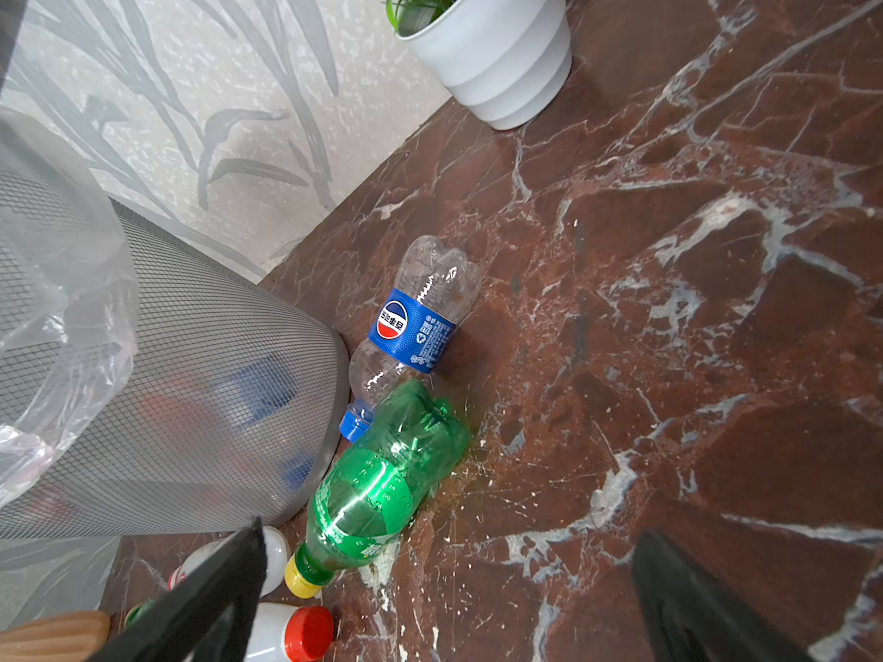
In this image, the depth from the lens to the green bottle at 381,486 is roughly 8.9 inches.
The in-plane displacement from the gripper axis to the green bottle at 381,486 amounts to 1.4 inches to the left and 3.6 inches down.
